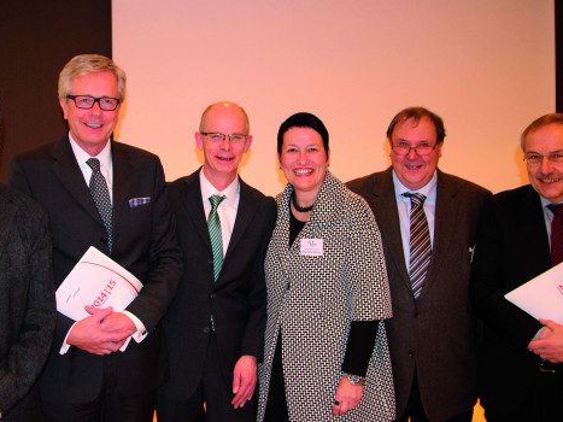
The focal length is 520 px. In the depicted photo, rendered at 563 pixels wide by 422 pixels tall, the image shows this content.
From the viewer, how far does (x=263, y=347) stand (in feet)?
8.15

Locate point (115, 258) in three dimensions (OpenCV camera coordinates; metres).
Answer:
(-0.73, 0.21, 2.23)

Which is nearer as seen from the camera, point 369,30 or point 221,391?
point 221,391

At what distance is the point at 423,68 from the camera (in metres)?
4.83

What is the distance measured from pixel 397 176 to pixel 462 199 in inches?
13.8

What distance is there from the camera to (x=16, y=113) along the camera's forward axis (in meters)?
4.29

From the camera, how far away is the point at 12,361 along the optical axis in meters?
1.90

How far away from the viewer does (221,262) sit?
2.49 m

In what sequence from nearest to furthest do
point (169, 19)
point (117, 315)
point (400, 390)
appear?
point (117, 315) < point (400, 390) < point (169, 19)

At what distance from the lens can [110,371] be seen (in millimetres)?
2187

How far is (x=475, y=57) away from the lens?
16.1 feet

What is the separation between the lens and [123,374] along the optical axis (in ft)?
7.24

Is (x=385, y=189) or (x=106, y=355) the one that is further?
(x=385, y=189)

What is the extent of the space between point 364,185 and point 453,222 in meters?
0.50

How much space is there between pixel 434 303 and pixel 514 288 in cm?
37

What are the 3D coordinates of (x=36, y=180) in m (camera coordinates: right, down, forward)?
(-1.06, -0.13, 2.18)

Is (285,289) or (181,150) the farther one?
(181,150)

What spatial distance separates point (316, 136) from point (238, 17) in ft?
8.41

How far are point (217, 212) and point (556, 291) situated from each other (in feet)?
5.28

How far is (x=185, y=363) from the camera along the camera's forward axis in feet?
7.85

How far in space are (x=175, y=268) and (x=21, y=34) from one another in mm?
3132

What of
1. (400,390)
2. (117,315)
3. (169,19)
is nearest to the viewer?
(117,315)

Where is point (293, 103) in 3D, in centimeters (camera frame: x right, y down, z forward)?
(11, -96, 460)
